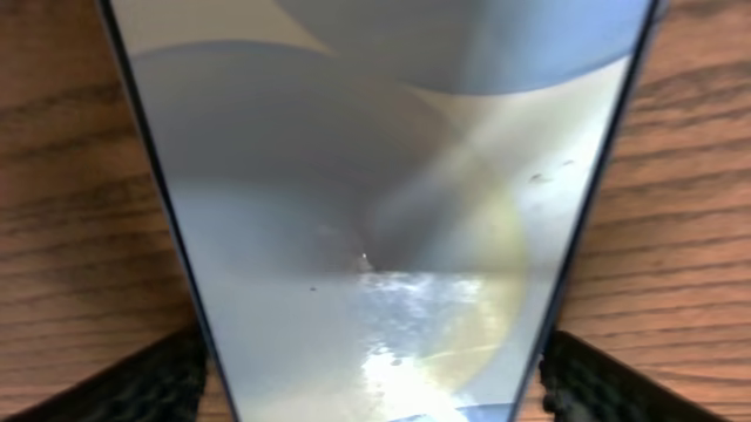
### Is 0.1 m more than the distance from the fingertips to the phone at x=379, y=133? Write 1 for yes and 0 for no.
1

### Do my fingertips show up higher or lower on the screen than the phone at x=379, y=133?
lower

